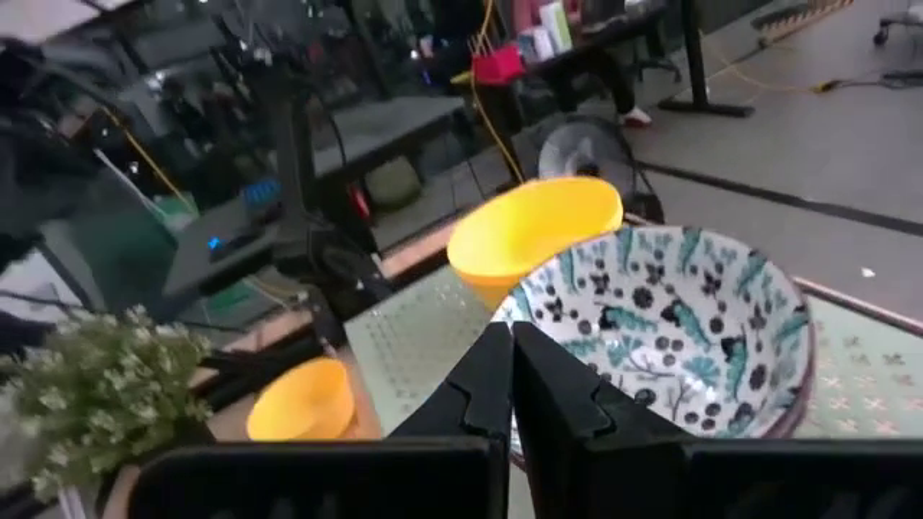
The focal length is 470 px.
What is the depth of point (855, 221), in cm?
180.2
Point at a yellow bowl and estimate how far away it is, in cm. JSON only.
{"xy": [555, 211], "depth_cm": 34.8}
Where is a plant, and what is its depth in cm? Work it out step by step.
Position in the image: (104, 401)
Edge pixels: (89, 315), (133, 456)
Apparent size = √((133 − 89)² + (456 − 315)²) = 148 px
True size ≈ 15.3 cm
Distance = focal length × true size / apparent size = 470 × 15.3 / 148 = 48.6 cm
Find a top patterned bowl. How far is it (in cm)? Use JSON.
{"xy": [665, 303], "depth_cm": 20.8}
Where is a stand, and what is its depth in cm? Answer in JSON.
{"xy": [700, 105], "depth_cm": 323.4}
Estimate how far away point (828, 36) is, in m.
3.43
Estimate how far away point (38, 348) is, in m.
0.47
